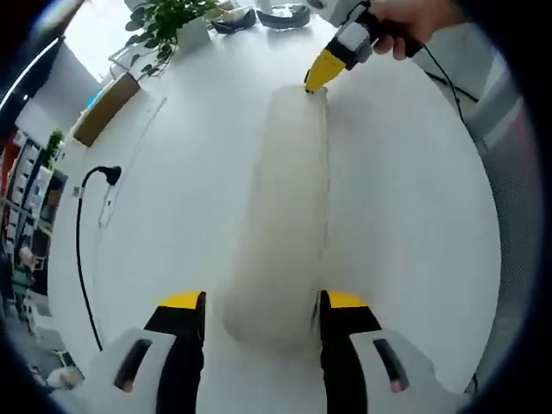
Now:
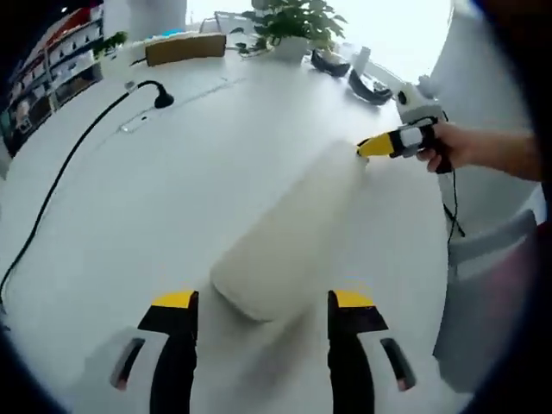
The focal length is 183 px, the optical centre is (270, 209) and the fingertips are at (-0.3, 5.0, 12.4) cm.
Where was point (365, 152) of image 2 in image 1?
[313, 85]
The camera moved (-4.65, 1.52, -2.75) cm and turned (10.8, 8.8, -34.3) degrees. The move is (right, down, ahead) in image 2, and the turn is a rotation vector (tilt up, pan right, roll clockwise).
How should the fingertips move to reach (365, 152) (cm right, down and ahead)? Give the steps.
Match in image 1: (313, 85)
Lens distortion: too large to triangulate
Depth ≈ 21.3 cm
Right of the camera ≈ 12.7 cm
Down from the camera ≈ -7.6 cm
From the fingertips = (right, down, depth) - fingertips = (12.7, -7.6, 21.3) - (-0.3, 5.0, 12.4) = (13.0, -12.6, 8.9) cm
If I closed now, would that point be between the fingertips? no
